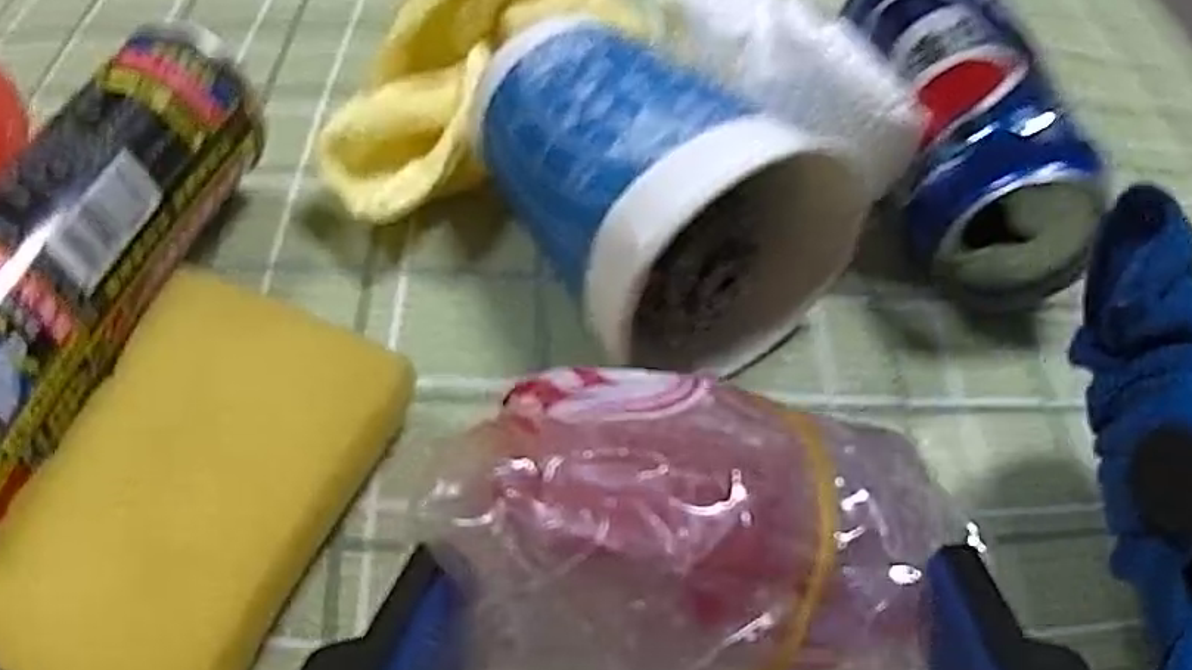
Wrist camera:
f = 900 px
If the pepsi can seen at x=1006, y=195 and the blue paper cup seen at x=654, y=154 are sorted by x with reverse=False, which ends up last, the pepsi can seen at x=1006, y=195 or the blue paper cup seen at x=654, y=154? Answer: the pepsi can
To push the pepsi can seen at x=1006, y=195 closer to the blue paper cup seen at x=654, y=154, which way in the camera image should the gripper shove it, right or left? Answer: left
